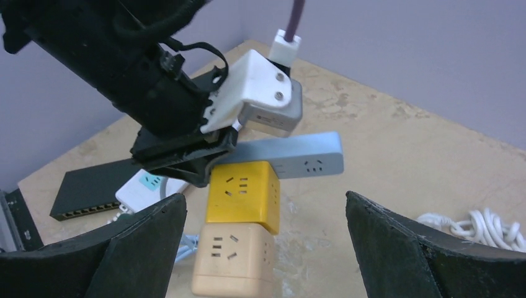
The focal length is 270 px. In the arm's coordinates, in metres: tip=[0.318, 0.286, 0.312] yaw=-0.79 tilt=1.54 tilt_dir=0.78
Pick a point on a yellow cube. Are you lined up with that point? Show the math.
Yellow cube: pixel (244, 195)
Spot straight below the gripper: below the image
Offset right in the image ≈ -0.030 m
Offset up in the image ≈ 0.054 m
Image right, in the arm's axes = (cos(yaw), sin(yaw)) = (cos(-0.79), sin(-0.79)) = (0.704, -0.710)
Image up, in the arm's axes = (-sin(yaw), cos(yaw)) = (0.710, 0.704)
Move = offset right · image right + offset up · image up = -0.030 · (0.704, -0.710) + 0.054 · (0.710, 0.704) = (0.017, 0.059) m
Goal = tip + move = (0.318, 0.286) + (0.017, 0.059) = (0.335, 0.345) m
Length of the move = √(0.017² + 0.059²) = 0.061 m
Lined up (within 0.02 m)? 0.061 ≥ 0.02, so no
